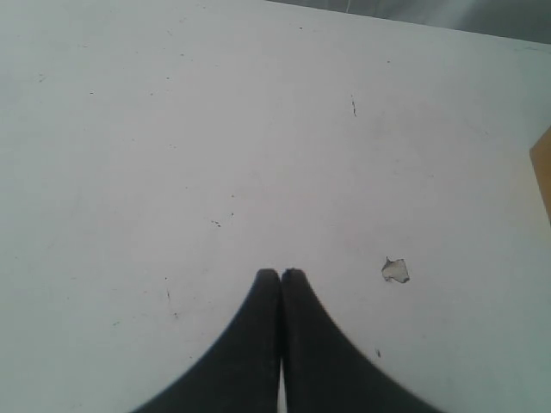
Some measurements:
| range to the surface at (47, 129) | 36.4 cm |
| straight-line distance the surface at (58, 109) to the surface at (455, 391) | 37.8 cm |
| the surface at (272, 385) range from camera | 6.7 cm |
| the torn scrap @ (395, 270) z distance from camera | 30.6 cm |
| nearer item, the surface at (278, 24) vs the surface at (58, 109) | the surface at (58, 109) |
